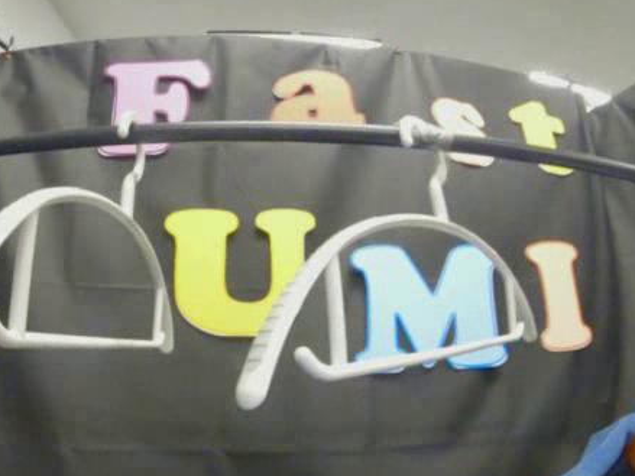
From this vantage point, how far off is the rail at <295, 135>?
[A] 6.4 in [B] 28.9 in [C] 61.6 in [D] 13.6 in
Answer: D
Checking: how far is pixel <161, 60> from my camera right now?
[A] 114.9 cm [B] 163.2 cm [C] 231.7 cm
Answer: A
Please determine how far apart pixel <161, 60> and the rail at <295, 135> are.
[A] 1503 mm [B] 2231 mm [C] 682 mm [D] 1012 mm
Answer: D
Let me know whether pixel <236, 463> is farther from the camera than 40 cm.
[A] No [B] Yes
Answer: B
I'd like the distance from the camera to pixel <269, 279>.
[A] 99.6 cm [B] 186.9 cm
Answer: A
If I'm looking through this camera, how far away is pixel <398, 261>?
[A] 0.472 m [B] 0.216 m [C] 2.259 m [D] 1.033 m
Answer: D
